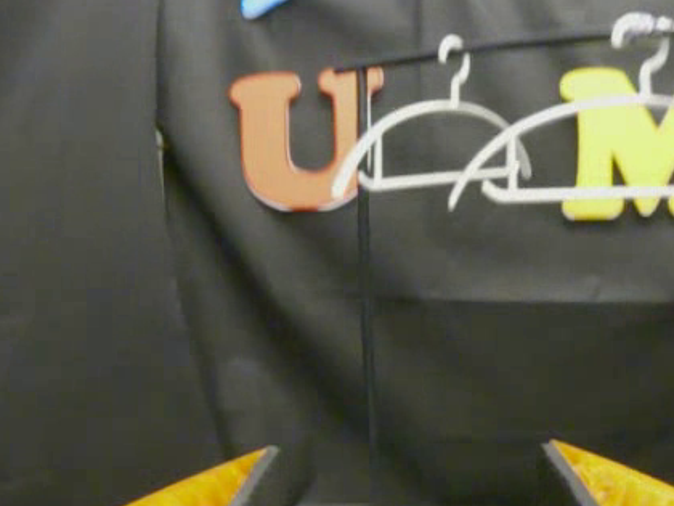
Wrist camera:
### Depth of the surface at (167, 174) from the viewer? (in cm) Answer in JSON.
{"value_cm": 98.6}

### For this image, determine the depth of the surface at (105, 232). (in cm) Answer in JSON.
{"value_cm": 83.3}

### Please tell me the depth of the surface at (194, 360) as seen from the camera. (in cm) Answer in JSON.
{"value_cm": 102.0}

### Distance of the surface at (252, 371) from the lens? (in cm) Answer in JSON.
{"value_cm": 107.8}

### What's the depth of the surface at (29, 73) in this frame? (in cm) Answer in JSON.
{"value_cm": 68.0}

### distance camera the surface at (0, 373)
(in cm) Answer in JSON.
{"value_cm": 67.4}

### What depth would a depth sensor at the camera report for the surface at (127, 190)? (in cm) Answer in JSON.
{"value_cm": 86.6}

